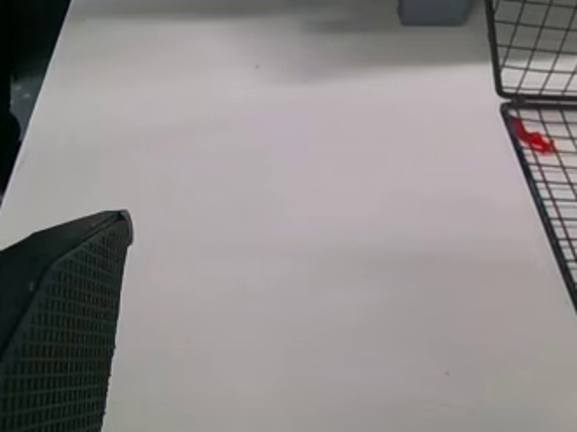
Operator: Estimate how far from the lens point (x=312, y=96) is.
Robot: Around 13.9 in.
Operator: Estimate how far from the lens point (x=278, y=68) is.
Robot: Around 14.6 in.
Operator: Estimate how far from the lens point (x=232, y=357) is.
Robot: Around 9.1 in.
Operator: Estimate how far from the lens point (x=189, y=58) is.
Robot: Around 14.9 in.
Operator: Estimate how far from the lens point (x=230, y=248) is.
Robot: Around 10.6 in.
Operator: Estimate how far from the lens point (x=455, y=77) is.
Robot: Around 14.7 in.
